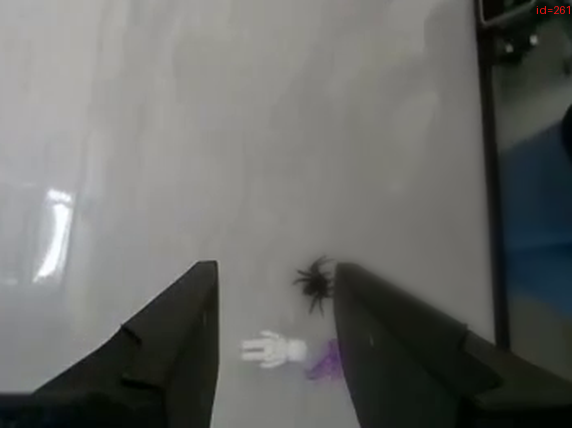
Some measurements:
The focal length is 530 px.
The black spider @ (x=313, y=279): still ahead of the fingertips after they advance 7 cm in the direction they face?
yes
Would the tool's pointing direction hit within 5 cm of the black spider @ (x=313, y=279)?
no
